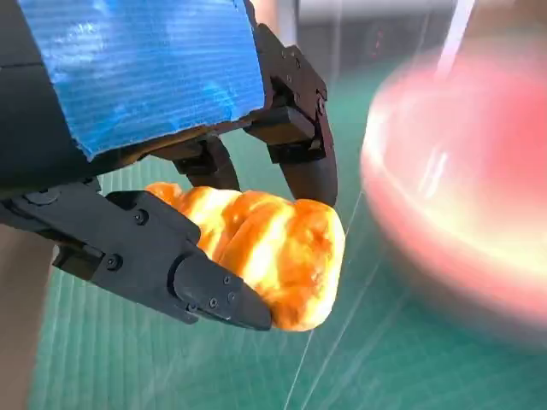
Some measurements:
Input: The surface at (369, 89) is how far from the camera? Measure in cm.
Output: 39.1cm
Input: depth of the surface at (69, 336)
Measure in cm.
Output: 23.5cm
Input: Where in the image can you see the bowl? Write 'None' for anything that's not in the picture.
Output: (461, 206)
